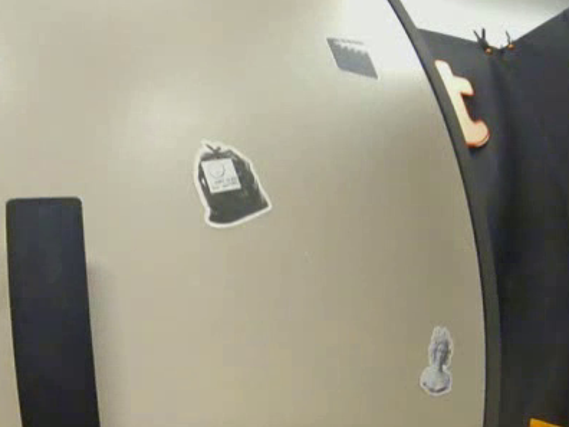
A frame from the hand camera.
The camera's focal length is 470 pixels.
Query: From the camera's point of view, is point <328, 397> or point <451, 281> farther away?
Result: Point <451, 281> is more distant.
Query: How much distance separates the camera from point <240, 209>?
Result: Its depth is about 20.8 centimeters.
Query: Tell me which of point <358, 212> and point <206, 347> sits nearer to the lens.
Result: Point <206, 347> sits closer.
